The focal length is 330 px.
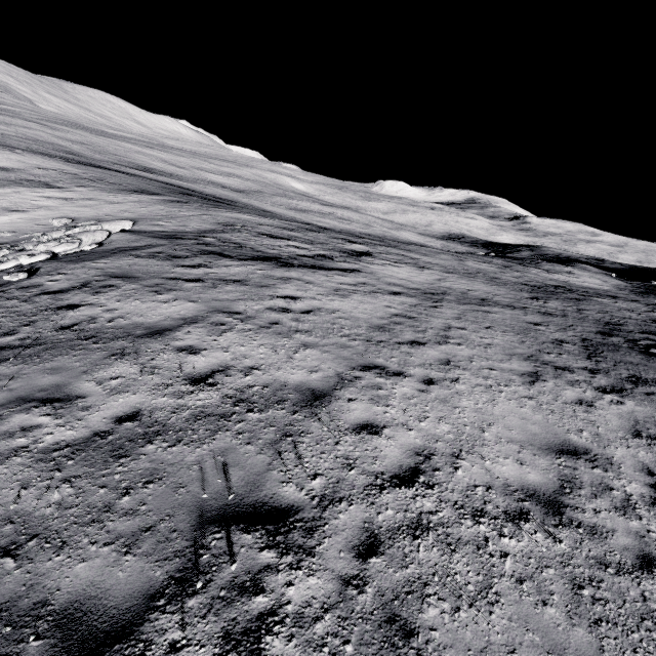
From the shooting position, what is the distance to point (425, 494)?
471 cm

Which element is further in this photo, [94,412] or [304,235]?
[304,235]

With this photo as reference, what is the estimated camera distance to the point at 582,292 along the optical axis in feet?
76.3

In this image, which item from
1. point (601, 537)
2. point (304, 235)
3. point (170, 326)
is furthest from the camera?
point (304, 235)

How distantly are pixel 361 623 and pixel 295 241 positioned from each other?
17.2 meters

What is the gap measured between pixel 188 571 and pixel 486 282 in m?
20.2

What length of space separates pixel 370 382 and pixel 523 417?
324 cm

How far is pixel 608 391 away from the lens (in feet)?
28.3

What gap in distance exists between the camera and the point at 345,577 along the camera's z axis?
11.8 ft

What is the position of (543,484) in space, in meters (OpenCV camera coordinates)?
(3.48, 2.52, 5.29)

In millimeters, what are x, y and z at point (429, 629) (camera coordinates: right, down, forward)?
(1025, 3032, 3295)

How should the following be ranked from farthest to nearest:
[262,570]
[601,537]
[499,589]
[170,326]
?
[170,326]
[601,537]
[499,589]
[262,570]

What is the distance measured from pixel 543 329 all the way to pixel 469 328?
380 centimetres

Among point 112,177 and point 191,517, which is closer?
point 191,517

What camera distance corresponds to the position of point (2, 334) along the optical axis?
24.5 ft

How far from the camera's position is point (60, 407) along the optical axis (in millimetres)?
5309

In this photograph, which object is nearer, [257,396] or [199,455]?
[199,455]

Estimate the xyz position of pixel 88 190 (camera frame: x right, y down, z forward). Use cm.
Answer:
(-1707, -983, 2339)

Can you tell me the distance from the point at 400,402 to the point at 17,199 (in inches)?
1024

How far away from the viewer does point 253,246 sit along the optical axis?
15.8 meters

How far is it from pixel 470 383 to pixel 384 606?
5.27 meters

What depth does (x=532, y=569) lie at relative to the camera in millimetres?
4031

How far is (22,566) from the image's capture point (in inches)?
130
